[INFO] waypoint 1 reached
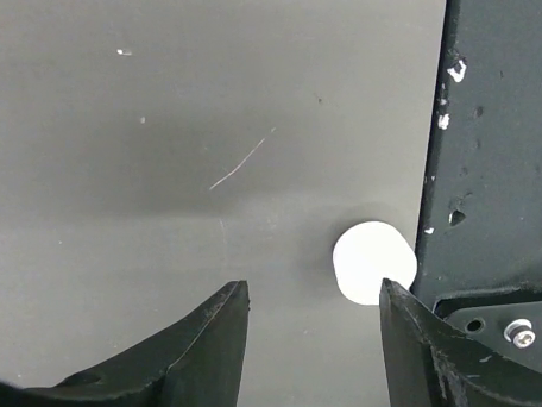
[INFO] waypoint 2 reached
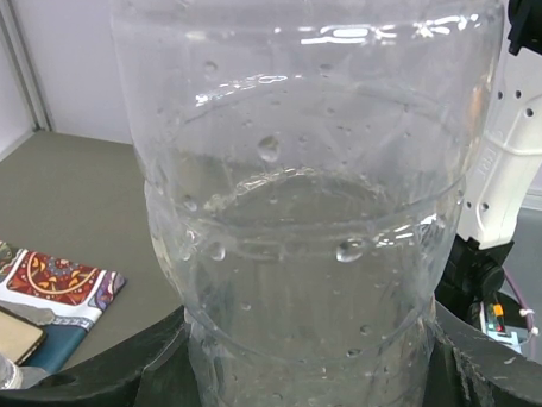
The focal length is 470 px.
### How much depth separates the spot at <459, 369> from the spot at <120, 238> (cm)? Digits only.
60.2

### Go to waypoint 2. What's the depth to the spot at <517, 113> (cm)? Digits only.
39.9

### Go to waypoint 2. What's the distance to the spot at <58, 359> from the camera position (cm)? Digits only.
51.9

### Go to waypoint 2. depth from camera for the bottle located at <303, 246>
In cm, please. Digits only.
8.7

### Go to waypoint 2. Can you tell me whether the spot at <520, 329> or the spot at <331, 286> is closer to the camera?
spot at <331, 286>

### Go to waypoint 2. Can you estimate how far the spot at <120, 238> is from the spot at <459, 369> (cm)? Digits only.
65.2

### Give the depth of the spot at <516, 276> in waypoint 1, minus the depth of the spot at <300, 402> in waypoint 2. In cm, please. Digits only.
8.7

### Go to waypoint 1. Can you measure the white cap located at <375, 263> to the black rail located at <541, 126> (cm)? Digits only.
7.8

